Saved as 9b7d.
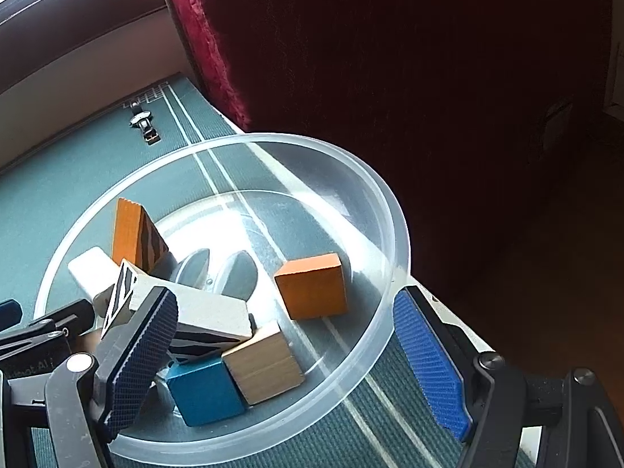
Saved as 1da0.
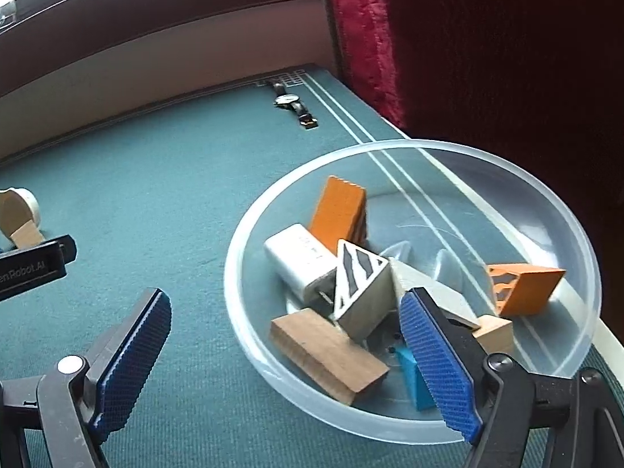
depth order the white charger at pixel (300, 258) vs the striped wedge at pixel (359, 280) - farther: The white charger
